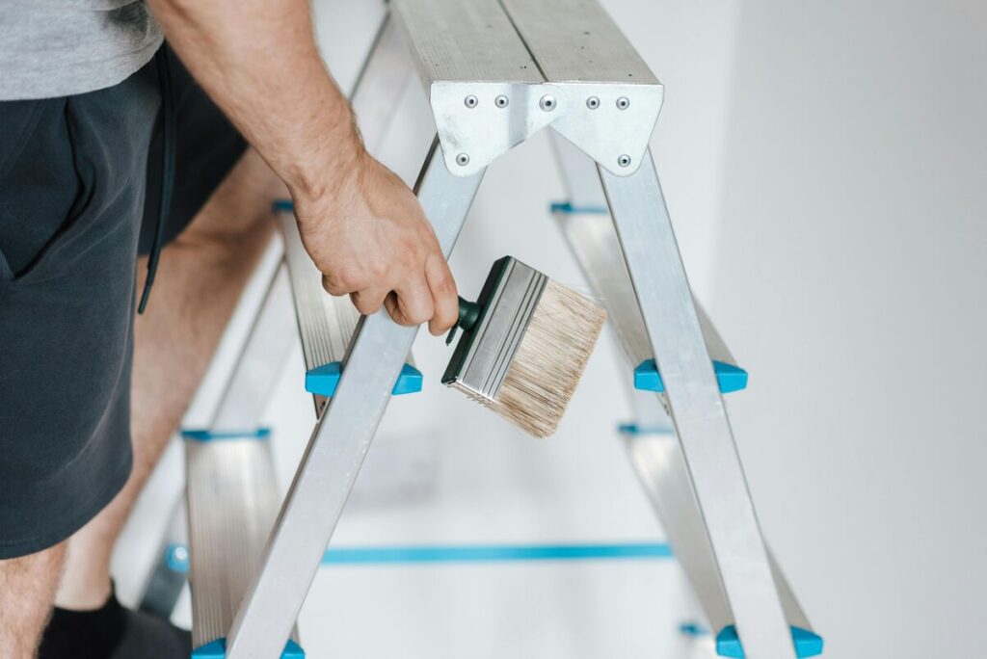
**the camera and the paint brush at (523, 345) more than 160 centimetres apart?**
No

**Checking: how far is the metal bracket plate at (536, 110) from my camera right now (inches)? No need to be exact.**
I'd say 40 inches.

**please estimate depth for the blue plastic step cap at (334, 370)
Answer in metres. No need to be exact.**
That's 1.08 metres.

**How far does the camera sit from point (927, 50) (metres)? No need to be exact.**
That's 1.25 metres.

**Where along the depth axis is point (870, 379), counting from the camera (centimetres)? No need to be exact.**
137 centimetres or so.

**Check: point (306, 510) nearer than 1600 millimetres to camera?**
Yes

